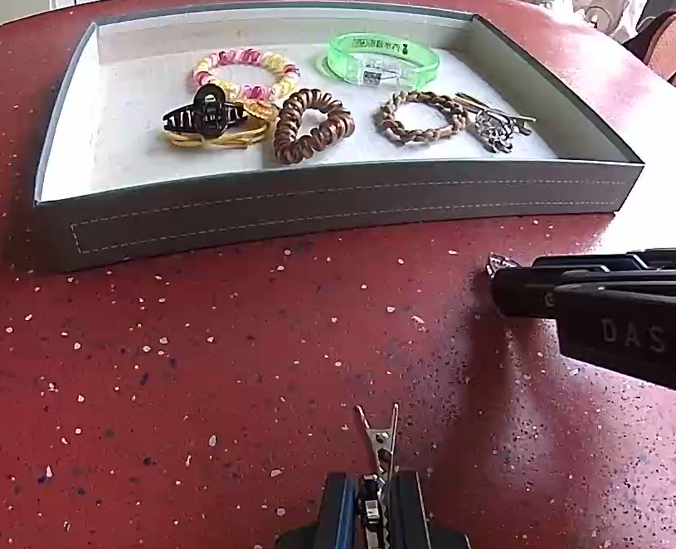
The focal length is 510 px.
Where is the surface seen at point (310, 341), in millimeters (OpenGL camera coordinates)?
(-10, -23, -177)

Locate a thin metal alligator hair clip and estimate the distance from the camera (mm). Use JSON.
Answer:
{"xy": [377, 444], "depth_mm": 153}

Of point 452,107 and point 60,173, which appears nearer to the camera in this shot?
point 60,173

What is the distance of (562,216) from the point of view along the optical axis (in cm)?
24.9

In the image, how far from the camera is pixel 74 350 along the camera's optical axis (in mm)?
163

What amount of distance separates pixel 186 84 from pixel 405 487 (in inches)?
10.67

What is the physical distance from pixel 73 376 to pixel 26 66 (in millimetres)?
297

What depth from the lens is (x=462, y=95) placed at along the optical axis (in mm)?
312

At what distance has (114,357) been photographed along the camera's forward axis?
0.16 m

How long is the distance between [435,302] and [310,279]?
1.92 inches

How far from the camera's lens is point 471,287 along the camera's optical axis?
204 mm

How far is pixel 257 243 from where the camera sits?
0.21m

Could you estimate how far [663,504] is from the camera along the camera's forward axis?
14.5 cm

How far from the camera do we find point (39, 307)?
6.85 inches

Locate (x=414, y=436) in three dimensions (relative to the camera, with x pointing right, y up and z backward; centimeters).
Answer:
(2.4, -5.1, -15.6)

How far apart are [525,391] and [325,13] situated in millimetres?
295

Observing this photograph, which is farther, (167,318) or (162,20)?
(162,20)

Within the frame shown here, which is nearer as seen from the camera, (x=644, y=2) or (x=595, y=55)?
(x=595, y=55)
